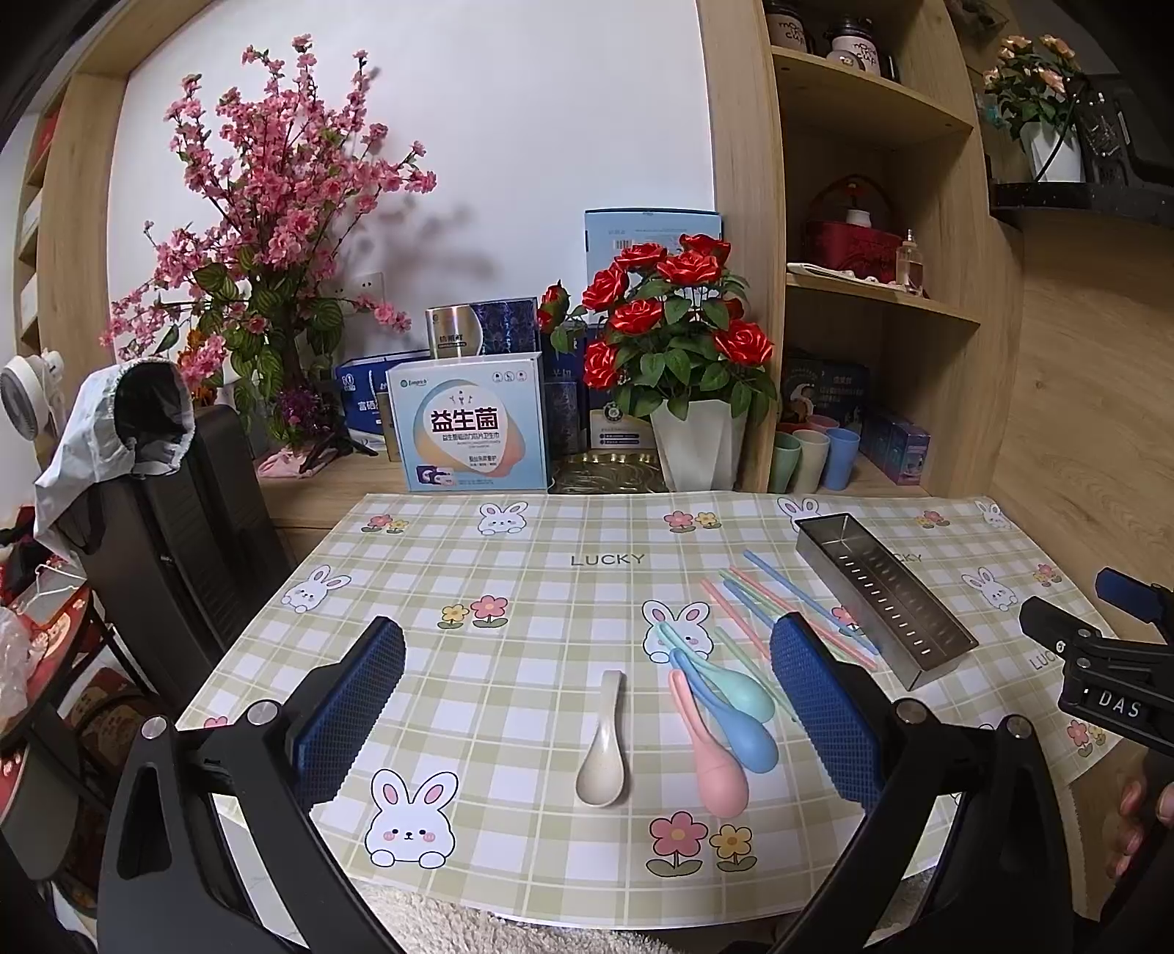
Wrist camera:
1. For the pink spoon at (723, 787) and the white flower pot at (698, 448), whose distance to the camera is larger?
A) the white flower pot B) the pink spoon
A)
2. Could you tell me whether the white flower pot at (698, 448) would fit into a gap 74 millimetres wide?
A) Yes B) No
B)
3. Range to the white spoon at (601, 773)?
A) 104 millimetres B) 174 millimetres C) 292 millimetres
C)
